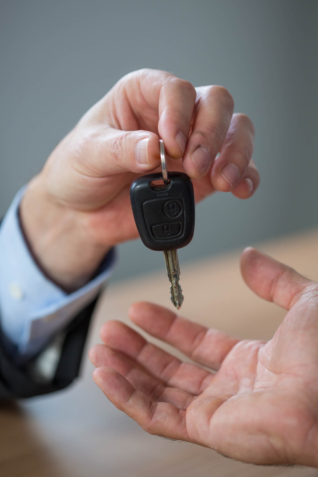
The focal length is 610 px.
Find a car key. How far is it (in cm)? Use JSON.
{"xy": [164, 218], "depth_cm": 30.7}
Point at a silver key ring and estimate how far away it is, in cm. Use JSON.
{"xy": [163, 161], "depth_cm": 30.0}
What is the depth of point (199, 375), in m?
0.348
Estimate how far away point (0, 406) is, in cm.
43.5
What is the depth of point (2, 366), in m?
0.421
